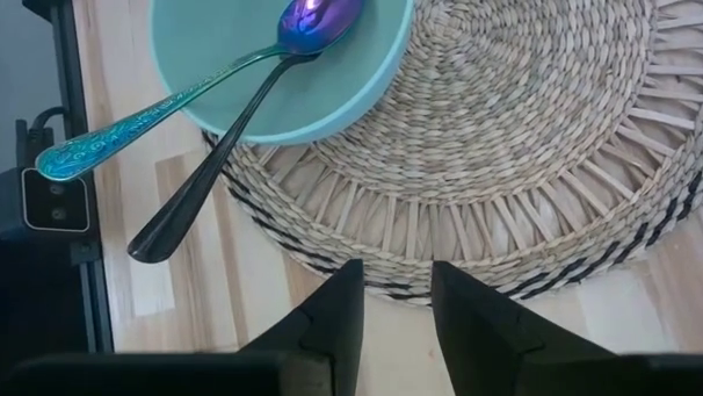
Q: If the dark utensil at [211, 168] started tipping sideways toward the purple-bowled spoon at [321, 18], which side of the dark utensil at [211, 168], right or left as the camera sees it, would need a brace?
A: right
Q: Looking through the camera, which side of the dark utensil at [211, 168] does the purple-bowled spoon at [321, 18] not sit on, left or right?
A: left
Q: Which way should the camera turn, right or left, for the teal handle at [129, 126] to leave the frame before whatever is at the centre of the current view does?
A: right
